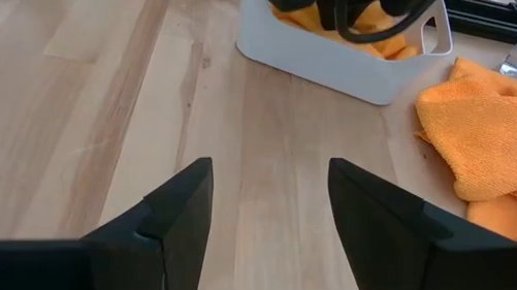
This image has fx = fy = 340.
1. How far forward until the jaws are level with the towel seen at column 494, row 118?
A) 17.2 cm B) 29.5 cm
A
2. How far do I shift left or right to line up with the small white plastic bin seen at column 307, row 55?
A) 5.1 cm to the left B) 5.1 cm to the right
B
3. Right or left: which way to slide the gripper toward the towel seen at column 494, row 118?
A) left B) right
B
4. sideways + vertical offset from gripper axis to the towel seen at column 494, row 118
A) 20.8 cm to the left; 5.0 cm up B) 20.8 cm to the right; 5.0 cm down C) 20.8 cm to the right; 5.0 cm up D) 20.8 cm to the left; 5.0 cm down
B
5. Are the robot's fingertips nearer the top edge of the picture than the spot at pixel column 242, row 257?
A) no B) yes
B
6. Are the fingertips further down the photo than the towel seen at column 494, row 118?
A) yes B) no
A
